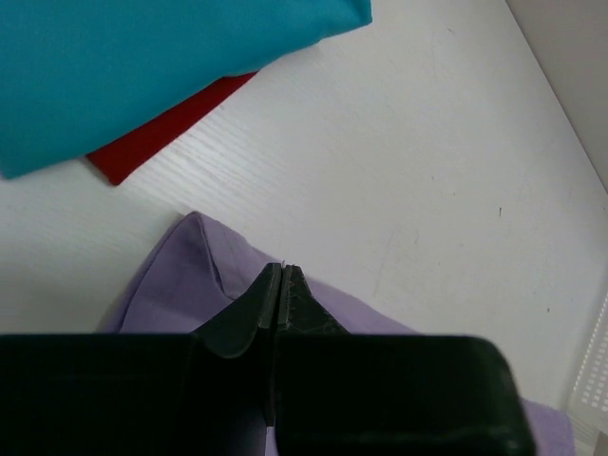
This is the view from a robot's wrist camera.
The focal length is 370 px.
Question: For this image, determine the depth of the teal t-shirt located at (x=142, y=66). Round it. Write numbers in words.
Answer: Six inches.

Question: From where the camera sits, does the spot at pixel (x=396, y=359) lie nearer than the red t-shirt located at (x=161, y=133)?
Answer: Yes.

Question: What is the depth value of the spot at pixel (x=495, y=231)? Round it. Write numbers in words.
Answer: Sixteen inches.

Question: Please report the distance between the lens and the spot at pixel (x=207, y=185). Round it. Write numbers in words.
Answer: Nine inches.

